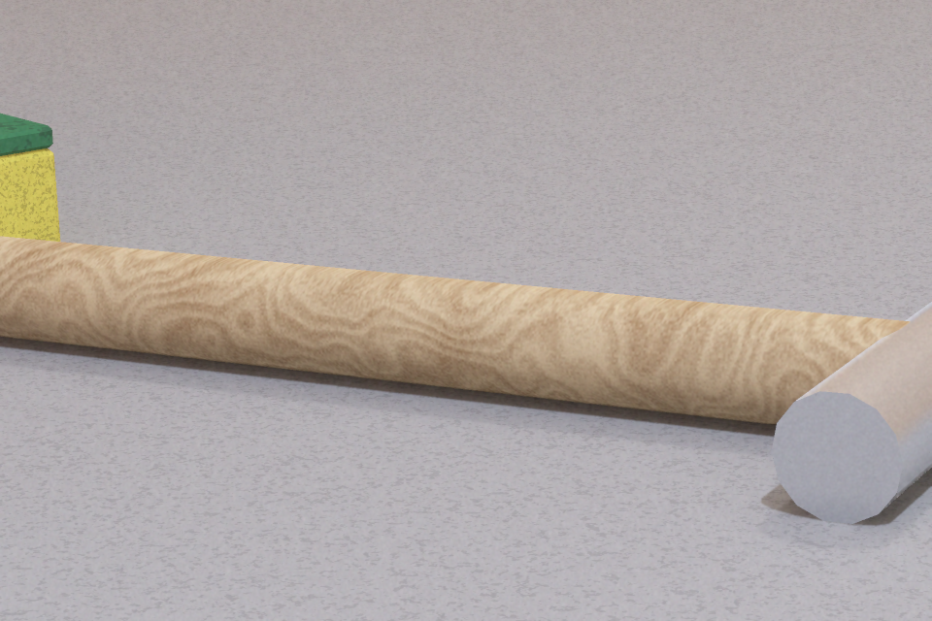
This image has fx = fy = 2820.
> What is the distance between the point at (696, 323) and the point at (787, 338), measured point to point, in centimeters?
2.1
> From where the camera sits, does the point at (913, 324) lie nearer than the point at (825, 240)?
Yes.
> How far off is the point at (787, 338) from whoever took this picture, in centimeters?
59.6
